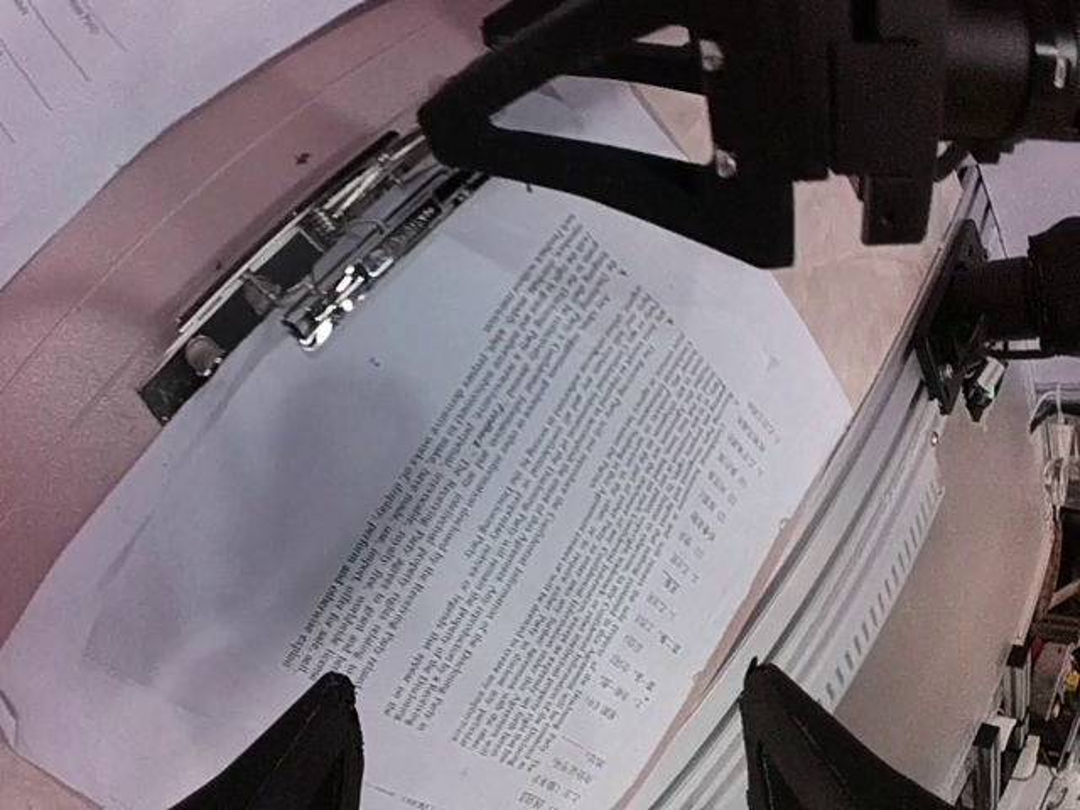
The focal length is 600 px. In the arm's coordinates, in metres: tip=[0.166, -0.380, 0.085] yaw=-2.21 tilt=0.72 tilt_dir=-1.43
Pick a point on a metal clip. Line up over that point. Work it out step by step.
Metal clip: pixel (321, 279)
Where the gripper would land: (402, 595)
Error right in the image ≈ -0.023 m
Error up in the image ≈ 0.085 m
Image right, in the arm's axes = (cos(yaw), sin(yaw)) = (cos(-2.21), sin(-2.21)) = (-0.597, -0.803)
Image up, in the arm's axes = (-sin(yaw), cos(yaw)) = (0.803, -0.597)
Move = error right × image right + error up × image up = -0.023 × (-0.597, -0.803) + 0.085 × (0.803, -0.597) = (0.082, -0.032) m
Goal = tip + move = (0.166, -0.380) + (0.082, -0.032) = (0.248, -0.412) m
Distance to move = √(0.082² + (-0.032)²) = 0.088 m
Lined up already (within 0.02 m)? 0.088 ≥ 0.02, so no
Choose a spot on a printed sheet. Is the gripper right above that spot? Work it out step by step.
Printed sheet: pixel (557, 507)
Where the gripper would land: (402, 595)
Error right in the image ≈ 0.053 m
Error up in the image ≈ 0.021 m
Image right, in the arm's axes = (cos(yaw), sin(yaw)) = (cos(-2.21), sin(-2.21)) = (-0.597, -0.803)
Image up, in the arm's axes = (-sin(yaw), cos(yaw)) = (0.803, -0.597)
Move = error right × image right + error up × image up = 0.053 × (-0.597, -0.803) + 0.021 × (0.803, -0.597) = (-0.015, -0.055) m
Goal = tip + move = (0.166, -0.380) + (-0.015, -0.055) = (0.151, -0.435) m
Distance to move = √((-0.015)² + (-0.055)²) = 0.057 m
Lined up (within 0.02 m)? 0.057 ≥ 0.02, so no
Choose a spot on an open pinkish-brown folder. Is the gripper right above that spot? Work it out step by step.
Open pinkish-brown folder: pixel (152, 237)
Where the gripper would land: (402, 595)
Error right in the image ≈ -0.069 m
Error up in the image ≈ 0.097 m
Image right, in the arm's axes = (cos(yaw), sin(yaw)) = (cos(-2.21), sin(-2.21)) = (-0.597, -0.803)
Image up, in the arm's axes = (-sin(yaw), cos(yaw)) = (0.803, -0.597)
Move = error right × image right + error up × image up = -0.069 × (-0.597, -0.803) + 0.097 × (0.803, -0.597) = (0.119, -0.003) m
Goal = tip + move = (0.166, -0.380) + (0.119, -0.003) = (0.285, -0.383) m
Distance to move = √(0.119² + (-0.003)²) = 0.119 m
Lined up (within 0.02 m)? 0.119 ≥ 0.02, so no
